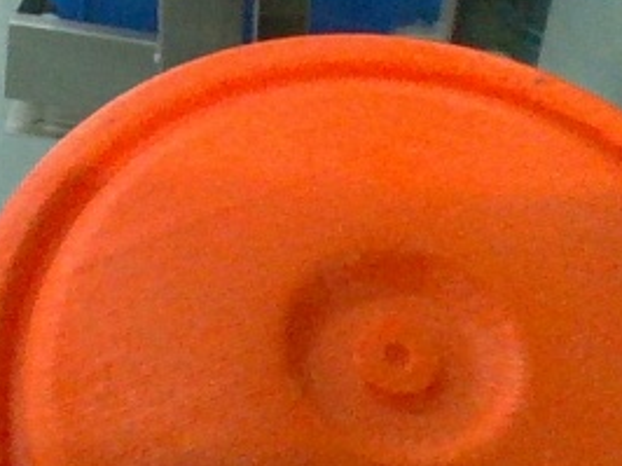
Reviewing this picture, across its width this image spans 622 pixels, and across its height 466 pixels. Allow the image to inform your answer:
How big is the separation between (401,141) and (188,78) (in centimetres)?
1.5

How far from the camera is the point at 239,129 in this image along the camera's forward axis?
2.54 inches

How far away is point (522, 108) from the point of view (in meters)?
0.069

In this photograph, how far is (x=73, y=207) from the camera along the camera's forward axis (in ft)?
0.204

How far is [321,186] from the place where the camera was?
0.064 meters

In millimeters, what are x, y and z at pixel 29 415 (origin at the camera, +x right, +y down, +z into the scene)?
(-19, 12, 63)

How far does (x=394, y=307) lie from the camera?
0.066 metres

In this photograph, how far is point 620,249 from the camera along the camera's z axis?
6.8cm

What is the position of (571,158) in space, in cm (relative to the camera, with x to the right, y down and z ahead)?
(1.8, -0.5, 6.8)

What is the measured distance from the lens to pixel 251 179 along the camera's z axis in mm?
64

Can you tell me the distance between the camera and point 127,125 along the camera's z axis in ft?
0.209

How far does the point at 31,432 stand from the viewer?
0.063 m

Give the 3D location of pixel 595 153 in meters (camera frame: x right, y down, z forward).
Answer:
(0.020, -0.006, 0.069)

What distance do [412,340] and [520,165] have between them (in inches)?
0.56
